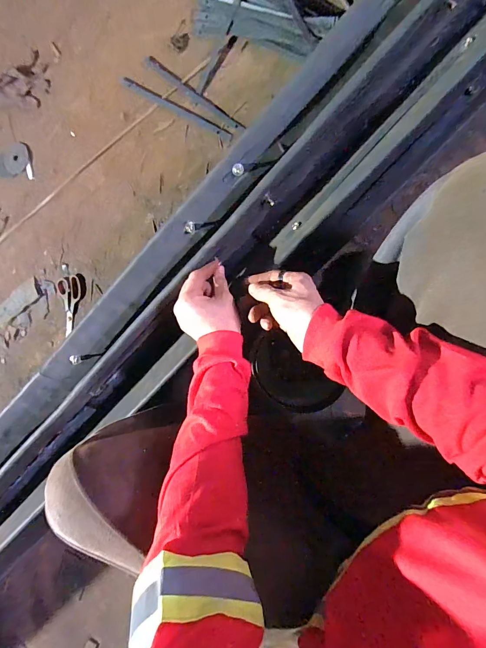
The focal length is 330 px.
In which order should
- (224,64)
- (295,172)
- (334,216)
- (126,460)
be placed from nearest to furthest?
1. (126,460)
2. (295,172)
3. (334,216)
4. (224,64)

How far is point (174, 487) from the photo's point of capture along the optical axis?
0.326 m

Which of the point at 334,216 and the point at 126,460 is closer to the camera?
the point at 126,460

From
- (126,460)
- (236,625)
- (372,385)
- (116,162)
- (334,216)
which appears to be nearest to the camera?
(236,625)

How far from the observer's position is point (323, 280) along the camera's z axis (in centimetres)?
52.0

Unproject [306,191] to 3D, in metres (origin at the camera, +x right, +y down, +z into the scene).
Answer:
(0.093, -0.194, 0.479)

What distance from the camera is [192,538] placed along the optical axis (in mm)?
291

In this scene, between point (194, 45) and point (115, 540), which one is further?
point (194, 45)

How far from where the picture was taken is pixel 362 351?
0.313 metres

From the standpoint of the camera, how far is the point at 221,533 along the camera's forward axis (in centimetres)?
30.8

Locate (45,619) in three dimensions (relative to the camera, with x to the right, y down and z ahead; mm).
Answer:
(-588, 878, 969)

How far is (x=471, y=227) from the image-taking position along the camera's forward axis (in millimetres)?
273

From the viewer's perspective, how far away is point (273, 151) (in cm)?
45.8

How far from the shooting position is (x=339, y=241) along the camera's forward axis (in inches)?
19.86

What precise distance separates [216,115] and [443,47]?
0.480 meters

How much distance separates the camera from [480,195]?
267mm

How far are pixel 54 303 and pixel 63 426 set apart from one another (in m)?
0.455

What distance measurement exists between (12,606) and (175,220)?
122.1 centimetres

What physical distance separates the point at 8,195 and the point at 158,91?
0.516 metres

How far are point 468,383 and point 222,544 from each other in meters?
0.263

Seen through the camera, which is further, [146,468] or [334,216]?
[334,216]

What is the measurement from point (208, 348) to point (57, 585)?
1087 millimetres

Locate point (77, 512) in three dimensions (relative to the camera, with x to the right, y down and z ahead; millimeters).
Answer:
(-173, 197, 340)
